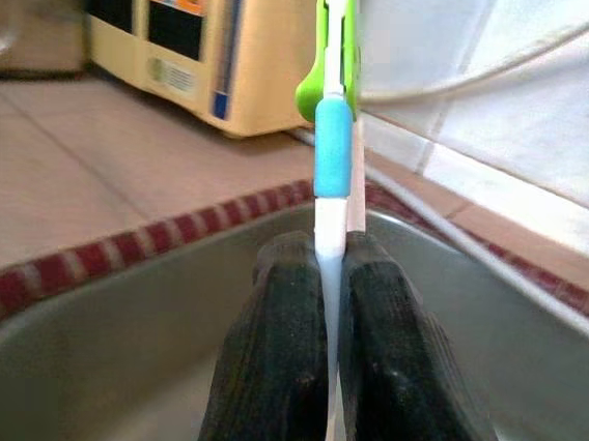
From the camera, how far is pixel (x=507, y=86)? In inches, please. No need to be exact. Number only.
13
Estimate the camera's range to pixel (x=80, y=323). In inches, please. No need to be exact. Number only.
8
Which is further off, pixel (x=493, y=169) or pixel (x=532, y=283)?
pixel (x=493, y=169)
